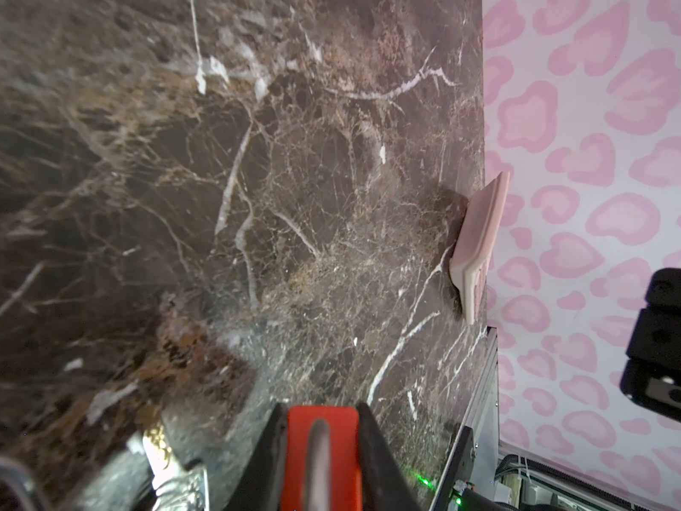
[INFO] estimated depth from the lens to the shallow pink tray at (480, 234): 30.1 centimeters
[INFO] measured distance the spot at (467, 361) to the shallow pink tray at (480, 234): 20.8 centimeters
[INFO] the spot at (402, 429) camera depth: 25.5 centimeters
